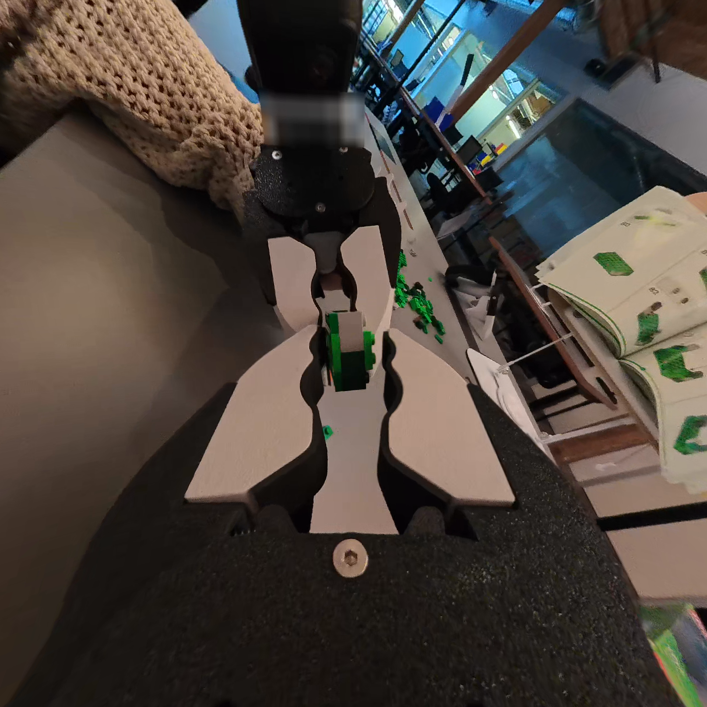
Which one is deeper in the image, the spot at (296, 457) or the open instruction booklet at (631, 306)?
open instruction booklet at (631, 306)
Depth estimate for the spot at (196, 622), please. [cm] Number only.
4.2
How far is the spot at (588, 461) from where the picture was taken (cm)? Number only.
302.6
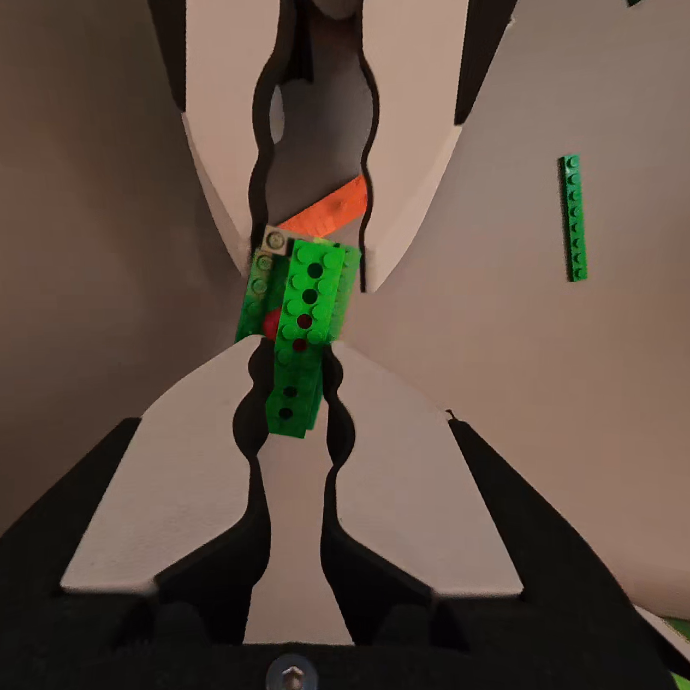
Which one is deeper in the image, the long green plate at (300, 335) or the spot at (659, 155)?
spot at (659, 155)
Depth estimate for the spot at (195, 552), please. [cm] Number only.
6.2
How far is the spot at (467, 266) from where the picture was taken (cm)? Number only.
24.7
